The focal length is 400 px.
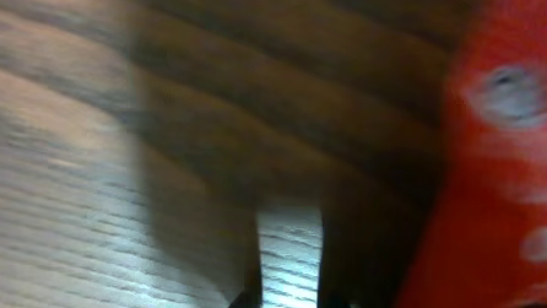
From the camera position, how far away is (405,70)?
7.6 cm

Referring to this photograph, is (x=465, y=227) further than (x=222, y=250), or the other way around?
(x=222, y=250)

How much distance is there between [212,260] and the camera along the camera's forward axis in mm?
91

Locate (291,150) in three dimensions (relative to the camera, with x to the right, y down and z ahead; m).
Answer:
(0.004, -0.001, 0.082)

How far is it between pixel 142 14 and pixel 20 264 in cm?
6.5

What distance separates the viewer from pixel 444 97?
7.7 cm

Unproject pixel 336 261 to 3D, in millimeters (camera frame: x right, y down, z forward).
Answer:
(14, 25, 89)

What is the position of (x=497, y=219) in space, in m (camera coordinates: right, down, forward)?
(0.037, 0.011, 0.064)

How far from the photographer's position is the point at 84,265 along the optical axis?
92 mm

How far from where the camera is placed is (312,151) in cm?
8.2

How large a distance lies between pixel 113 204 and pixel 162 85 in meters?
0.029

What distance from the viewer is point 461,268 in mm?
67

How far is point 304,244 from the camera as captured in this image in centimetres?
8.8

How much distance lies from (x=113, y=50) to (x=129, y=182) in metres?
0.027

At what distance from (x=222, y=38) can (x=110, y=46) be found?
2.1 centimetres

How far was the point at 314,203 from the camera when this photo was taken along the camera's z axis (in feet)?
0.279

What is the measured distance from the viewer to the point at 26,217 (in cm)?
8.9

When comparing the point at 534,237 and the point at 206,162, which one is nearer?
the point at 534,237

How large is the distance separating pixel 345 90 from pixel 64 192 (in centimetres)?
6.3

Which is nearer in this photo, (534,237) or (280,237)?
(534,237)
